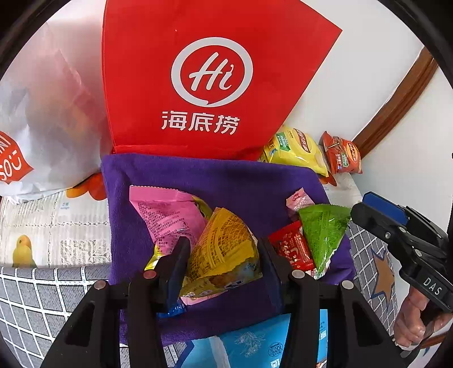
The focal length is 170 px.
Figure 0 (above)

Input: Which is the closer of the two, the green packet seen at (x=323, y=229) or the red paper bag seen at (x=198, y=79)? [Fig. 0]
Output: The red paper bag
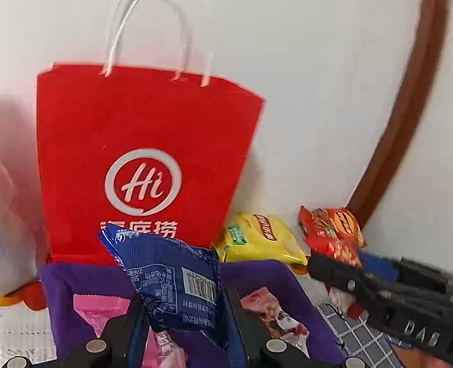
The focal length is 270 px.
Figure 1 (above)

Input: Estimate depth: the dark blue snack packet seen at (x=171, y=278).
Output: 4 inches
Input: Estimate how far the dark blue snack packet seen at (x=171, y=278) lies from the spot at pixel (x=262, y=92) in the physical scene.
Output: 14 inches
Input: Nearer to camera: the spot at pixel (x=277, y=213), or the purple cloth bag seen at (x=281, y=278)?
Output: The purple cloth bag seen at (x=281, y=278)
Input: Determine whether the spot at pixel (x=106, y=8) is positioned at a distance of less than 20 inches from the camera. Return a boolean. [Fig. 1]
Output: True
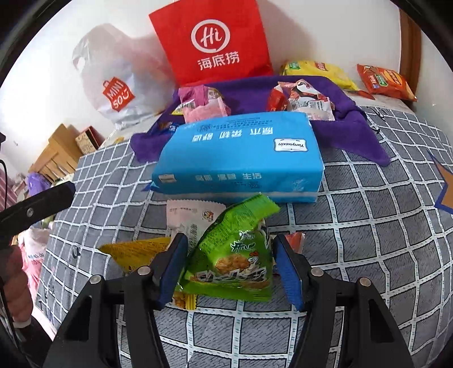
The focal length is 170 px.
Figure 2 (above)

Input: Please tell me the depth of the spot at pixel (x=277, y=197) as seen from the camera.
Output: 6 inches
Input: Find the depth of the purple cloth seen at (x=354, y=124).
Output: 6 inches
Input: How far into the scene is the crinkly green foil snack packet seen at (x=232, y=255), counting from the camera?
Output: 4 inches
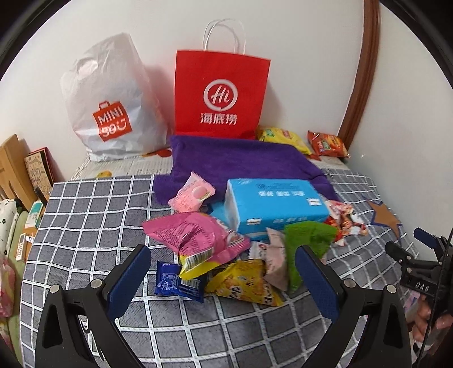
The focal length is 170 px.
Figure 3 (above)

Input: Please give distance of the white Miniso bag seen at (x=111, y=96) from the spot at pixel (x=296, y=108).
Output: 23 inches
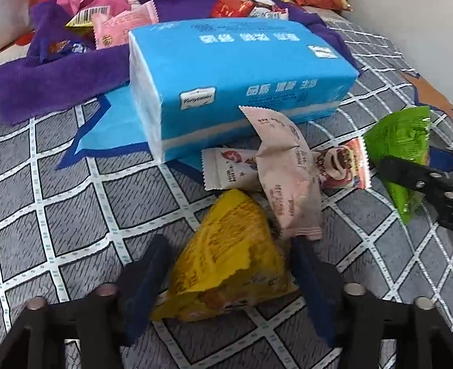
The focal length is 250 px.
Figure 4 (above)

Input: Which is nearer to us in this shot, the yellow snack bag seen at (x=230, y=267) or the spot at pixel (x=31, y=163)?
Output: The yellow snack bag seen at (x=230, y=267)
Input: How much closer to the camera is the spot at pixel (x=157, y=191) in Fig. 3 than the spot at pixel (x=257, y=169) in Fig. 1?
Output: 8 inches
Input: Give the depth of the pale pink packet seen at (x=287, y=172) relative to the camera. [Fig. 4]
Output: 5 inches
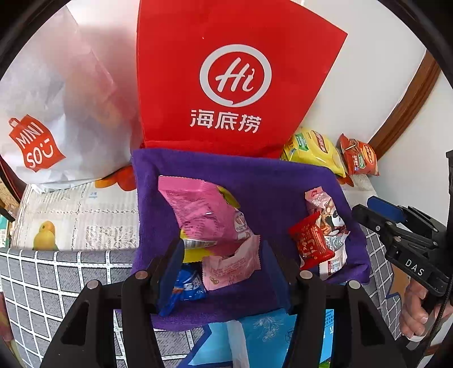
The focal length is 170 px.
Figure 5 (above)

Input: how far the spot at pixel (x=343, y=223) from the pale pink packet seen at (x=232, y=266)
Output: 7 inches
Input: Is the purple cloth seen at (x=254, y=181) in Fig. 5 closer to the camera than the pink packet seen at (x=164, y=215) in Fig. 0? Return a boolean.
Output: False
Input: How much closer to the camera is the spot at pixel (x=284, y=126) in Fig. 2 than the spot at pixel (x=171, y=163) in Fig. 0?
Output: 3 inches
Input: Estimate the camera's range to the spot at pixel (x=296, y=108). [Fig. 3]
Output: 21 inches
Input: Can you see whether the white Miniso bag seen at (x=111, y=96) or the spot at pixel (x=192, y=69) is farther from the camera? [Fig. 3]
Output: The spot at pixel (x=192, y=69)
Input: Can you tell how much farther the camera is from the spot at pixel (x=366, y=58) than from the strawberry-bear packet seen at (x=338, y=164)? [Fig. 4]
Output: 6 inches
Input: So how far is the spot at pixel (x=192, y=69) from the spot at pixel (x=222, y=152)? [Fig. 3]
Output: 9 inches
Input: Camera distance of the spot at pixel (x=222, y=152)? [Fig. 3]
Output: 17 inches
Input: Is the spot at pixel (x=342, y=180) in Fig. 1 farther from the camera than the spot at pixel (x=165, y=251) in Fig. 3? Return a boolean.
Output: True
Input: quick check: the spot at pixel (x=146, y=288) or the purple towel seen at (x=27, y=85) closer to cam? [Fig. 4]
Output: The spot at pixel (x=146, y=288)
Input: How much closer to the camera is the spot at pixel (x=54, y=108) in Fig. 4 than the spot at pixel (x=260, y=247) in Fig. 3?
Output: 3 inches
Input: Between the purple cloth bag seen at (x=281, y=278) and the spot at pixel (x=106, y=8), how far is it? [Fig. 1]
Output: 18 inches
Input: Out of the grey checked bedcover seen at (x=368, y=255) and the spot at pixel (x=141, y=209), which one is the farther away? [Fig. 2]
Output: The spot at pixel (x=141, y=209)
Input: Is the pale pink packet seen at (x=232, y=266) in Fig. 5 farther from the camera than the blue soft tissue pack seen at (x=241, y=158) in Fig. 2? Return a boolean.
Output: True
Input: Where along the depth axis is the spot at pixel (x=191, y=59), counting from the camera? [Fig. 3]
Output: 12 inches
